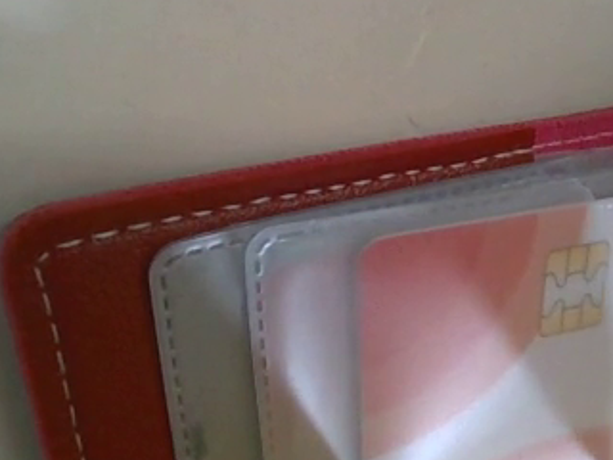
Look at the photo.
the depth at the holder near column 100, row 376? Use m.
0.07 m
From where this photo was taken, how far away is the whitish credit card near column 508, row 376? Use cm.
9 cm
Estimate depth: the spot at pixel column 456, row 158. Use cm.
8 cm
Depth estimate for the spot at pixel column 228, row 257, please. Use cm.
7 cm
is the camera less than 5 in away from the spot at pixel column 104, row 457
yes
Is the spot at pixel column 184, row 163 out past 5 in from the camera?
no
